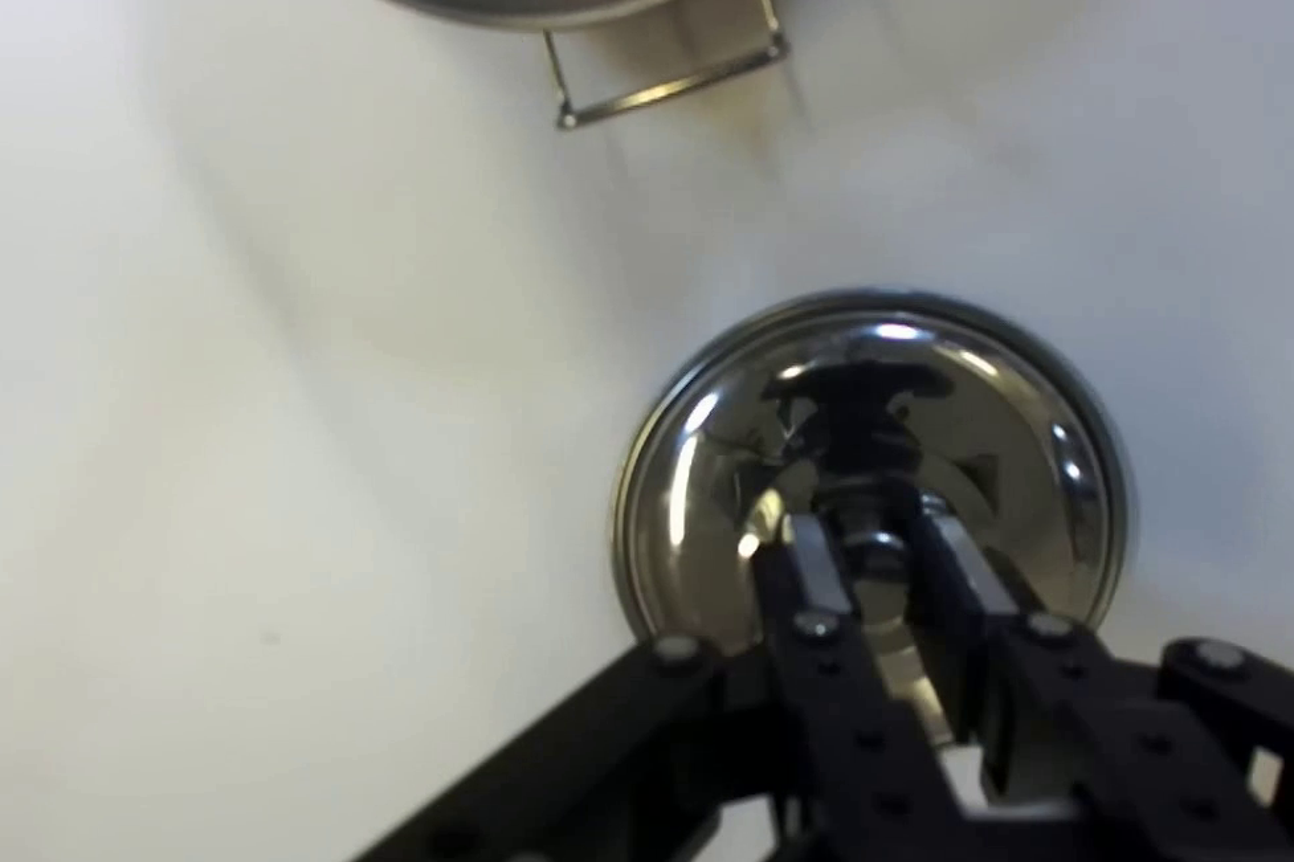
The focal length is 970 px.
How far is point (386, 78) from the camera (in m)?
0.17
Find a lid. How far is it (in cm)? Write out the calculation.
Location: (899, 368)
Edge pixels: (619, 483), (1113, 447)
Size in the image = √((1113 - 619)² + (483 - 447)²) = 495 px
True size ≈ 8.9 cm
Depth = focal length × true size / size in the image = 970 × 8.9 / 495 = 17.4 cm
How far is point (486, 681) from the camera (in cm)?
20.6
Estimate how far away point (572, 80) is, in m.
0.16
